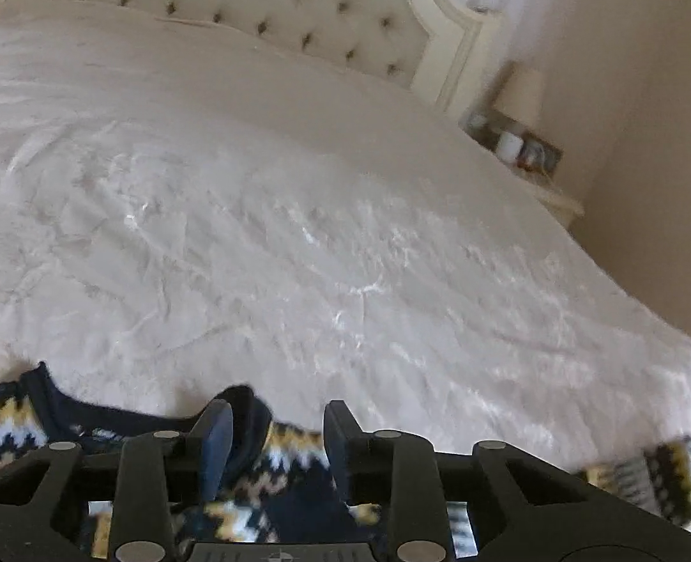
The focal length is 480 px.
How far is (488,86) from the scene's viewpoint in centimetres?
166.3

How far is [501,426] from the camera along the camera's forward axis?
18.20 inches

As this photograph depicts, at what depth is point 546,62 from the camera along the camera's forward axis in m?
1.642

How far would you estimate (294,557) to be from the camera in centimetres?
5.9

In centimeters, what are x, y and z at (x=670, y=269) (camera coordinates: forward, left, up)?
(160.0, -133.2, 6.4)

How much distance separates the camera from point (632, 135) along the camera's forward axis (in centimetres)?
183.3

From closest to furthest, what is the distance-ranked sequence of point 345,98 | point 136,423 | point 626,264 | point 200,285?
1. point 136,423
2. point 200,285
3. point 345,98
4. point 626,264

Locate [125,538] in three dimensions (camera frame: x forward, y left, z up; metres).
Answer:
(0.058, 0.032, -0.039)

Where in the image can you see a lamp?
[522,95]

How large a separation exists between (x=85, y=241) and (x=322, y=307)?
27.0 centimetres

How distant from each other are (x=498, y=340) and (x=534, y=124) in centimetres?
141.6

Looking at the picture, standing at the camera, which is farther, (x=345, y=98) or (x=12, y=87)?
(x=345, y=98)

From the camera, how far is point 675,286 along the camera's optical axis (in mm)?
1562

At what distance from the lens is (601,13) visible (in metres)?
1.544

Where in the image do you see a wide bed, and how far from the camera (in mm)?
(221, 210), 609 mm

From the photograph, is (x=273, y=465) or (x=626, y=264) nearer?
(x=273, y=465)

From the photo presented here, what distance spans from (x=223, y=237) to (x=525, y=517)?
1.738 feet

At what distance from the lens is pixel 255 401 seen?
355mm

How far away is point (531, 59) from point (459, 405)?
164.3cm
